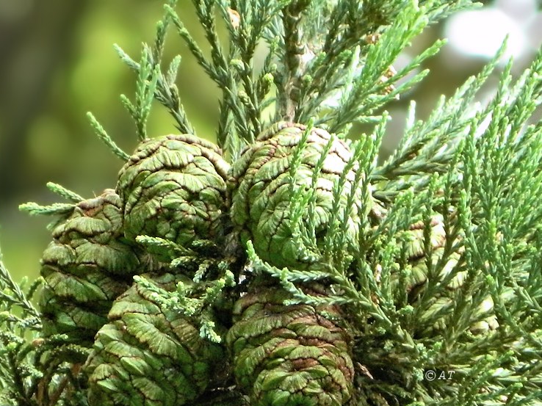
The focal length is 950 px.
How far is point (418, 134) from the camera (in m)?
0.353
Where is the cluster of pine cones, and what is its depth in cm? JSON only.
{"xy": [200, 316], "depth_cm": 31.7}
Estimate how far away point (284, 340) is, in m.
0.300
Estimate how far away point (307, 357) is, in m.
0.296
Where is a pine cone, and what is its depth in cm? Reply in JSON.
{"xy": [85, 269], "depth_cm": 33.9}
